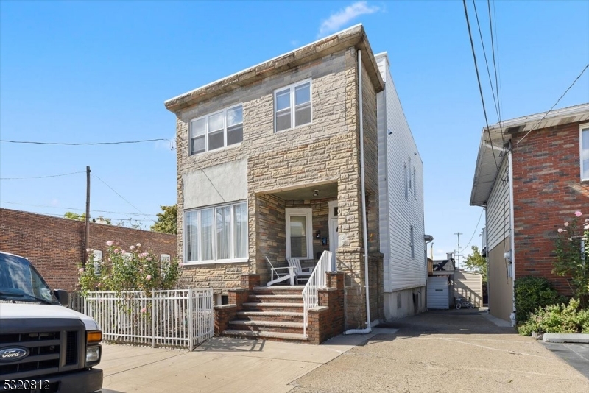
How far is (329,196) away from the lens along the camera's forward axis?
13258 mm

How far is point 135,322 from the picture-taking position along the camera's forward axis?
9.75 meters

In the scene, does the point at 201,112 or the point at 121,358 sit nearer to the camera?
the point at 121,358

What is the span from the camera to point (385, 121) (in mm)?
13516

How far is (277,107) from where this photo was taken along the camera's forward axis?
1241 cm

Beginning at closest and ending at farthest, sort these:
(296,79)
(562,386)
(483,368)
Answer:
(562,386), (483,368), (296,79)

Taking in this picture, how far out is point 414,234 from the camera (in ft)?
62.3

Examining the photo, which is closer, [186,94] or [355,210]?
[355,210]

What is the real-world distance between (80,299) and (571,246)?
12.8 m

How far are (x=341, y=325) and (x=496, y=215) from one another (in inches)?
332

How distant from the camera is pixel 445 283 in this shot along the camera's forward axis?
28.6m

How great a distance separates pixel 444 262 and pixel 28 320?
33.6 m

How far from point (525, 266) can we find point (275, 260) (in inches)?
268

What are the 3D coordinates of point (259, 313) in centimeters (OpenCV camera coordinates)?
(-86, 288, 1026)

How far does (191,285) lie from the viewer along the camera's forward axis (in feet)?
44.3

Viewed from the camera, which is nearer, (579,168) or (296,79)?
(579,168)

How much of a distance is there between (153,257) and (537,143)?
10.2 m

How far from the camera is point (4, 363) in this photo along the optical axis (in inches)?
151

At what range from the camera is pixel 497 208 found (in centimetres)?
1498

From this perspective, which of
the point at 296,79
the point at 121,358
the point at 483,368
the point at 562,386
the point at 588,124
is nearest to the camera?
the point at 562,386

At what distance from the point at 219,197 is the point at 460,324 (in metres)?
8.40

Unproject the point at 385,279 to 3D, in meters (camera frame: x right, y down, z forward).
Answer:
(2.82, 2.57, 12.98)

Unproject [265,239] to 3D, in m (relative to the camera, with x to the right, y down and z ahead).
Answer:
(-0.86, 1.28, 12.41)
